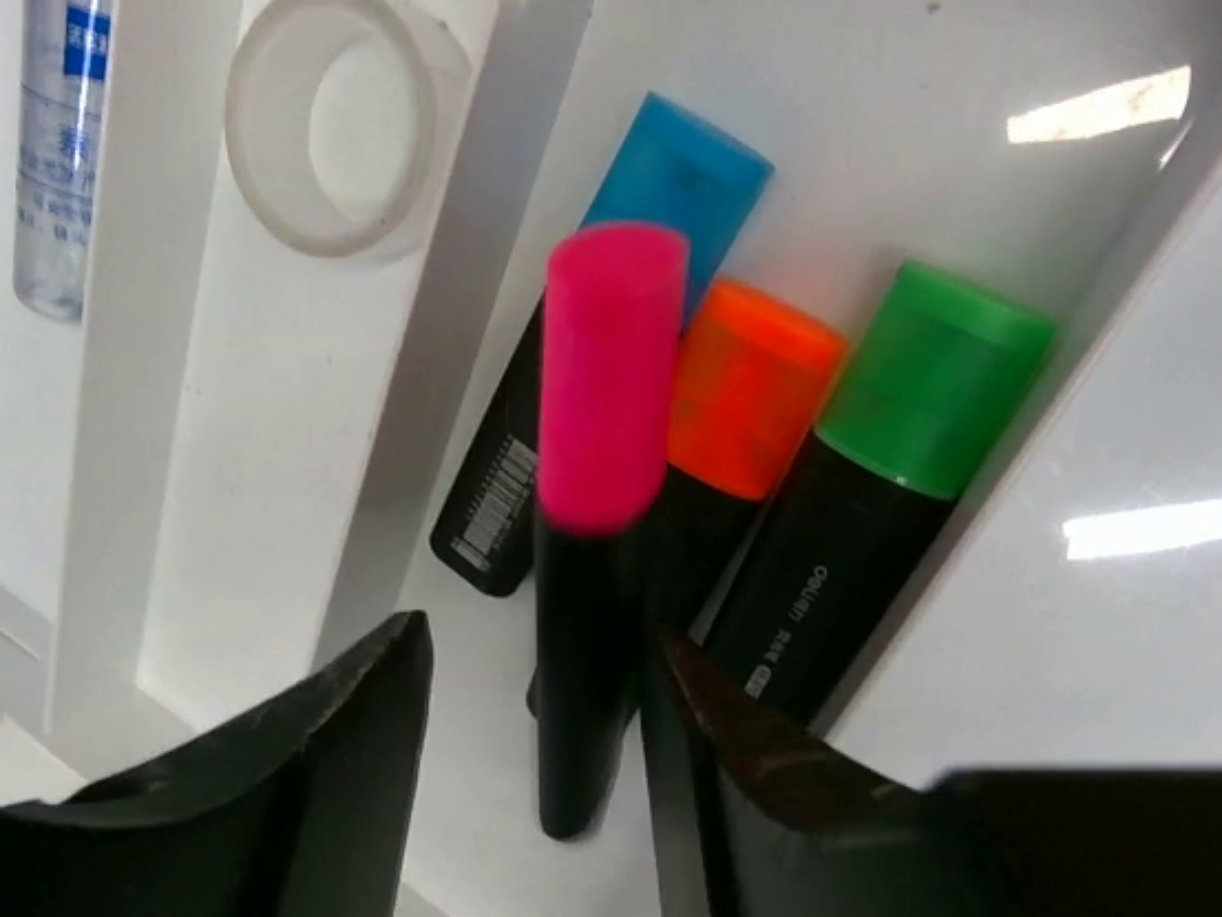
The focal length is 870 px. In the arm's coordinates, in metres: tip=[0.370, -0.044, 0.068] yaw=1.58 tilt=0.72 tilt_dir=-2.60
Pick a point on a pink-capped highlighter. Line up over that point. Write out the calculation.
Pink-capped highlighter: at (615, 275)
Spot straight below the gripper: (532, 635)
Gap right in the image ≈ 0.022 m
Gap up in the image ≈ 0.059 m
Image right, in the arm's axes = (cos(yaw), sin(yaw)) = (cos(1.58), sin(1.58)) = (-0.009, 1.000)
Image up, in the arm's axes = (-sin(yaw), cos(yaw)) = (-1.000, -0.009)
Move = gap right × image right + gap up × image up = 0.022 × (-0.009, 1.000) + 0.059 × (-1.000, -0.009) = (-0.059, 0.021) m
Target = tip + move = (0.370, -0.044) + (-0.059, 0.021) = (0.311, -0.023) m
Distance to move = √((-0.059)² + 0.021²) = 0.063 m
Already lined up (within 0.02 m)? 0.063 ≥ 0.02, so no
